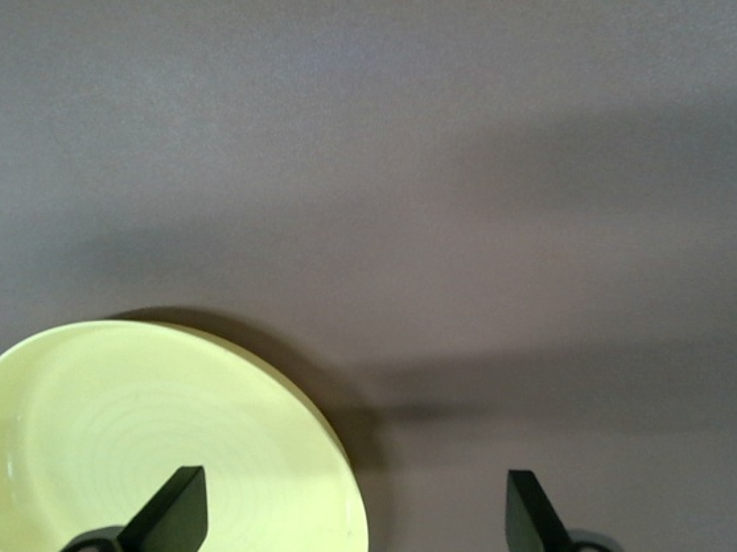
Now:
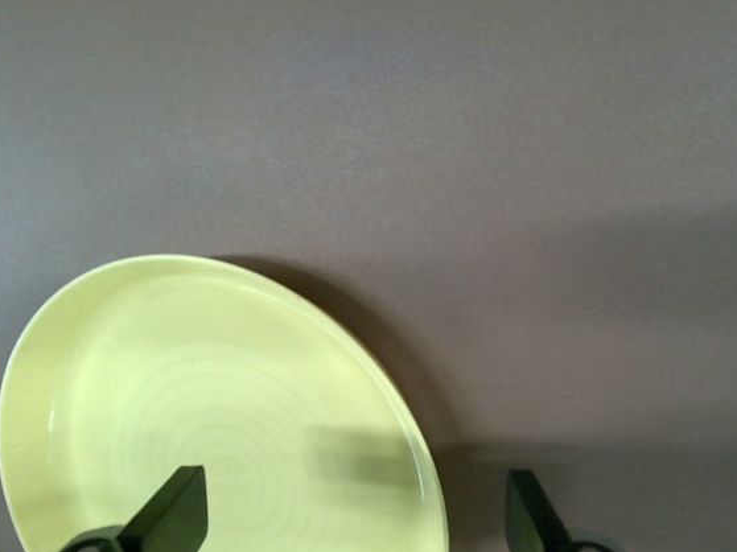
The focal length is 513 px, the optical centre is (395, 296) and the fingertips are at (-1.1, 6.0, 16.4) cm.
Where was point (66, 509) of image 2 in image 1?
[38, 535]
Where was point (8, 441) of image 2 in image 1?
out of view
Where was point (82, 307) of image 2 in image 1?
[21, 373]
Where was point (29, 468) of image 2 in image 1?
out of view
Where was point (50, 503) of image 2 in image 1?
[22, 533]
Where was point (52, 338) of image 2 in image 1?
out of view
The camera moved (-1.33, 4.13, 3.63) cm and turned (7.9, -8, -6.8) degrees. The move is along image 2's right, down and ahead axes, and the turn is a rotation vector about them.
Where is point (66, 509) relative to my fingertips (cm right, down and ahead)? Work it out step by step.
In image 1: (38, 535)
Lens distortion: small
Corrected for the turn = (38, 535) rotated by (-7.9, 8, 6.8) degrees = (87, 561)
Shift in y = 561 - 509 = 52 px
Pixels from centre = 561 - 296 = 265 px
Depth = (focal length · move down - pixels from centre · move ahead) / shift = (513 · 4.13 - 265 · 3.63) / 52 = (2118.69 - 961.95) / 52 = 1156.74 / 52 = 22.2 cm
Right of the camera ≈ -14.4 cm
Down from the camera ≈ 9.4 cm
Offset = (right, down, depth) - fingertips = (-14.4, 9.4, 22.2) - (-1.1, 6.0, 16.4) = (-13.3, 3.4, 5.8) cm
Between the fingers? no
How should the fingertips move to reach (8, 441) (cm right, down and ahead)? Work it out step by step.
In image 1: out of view, so can't triangulate
Depth ≈ 20.6 cm
Right of the camera ≈ -15.8 cm
Down from the camera ≈ 5.9 cm
Offset = (right, down, depth) - fingertips = (-15.8, 5.9, 20.6) - (-1.1, 6.0, 16.4) = (-14.7, -0.1, 4.2) cm
Between the fingers? no
